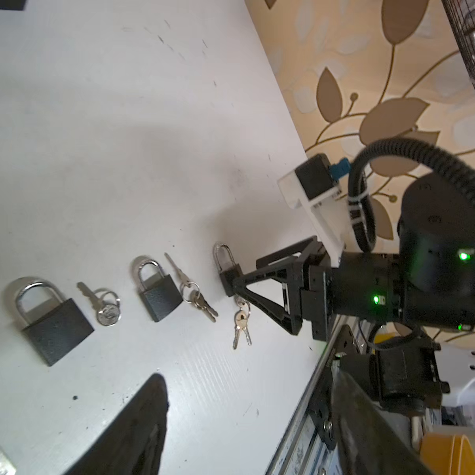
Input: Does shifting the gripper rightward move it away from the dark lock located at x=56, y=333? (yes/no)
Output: yes
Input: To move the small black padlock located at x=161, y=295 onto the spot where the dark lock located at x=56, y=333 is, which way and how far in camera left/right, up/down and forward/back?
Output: 48 mm to the left; 10 mm down; 63 mm back
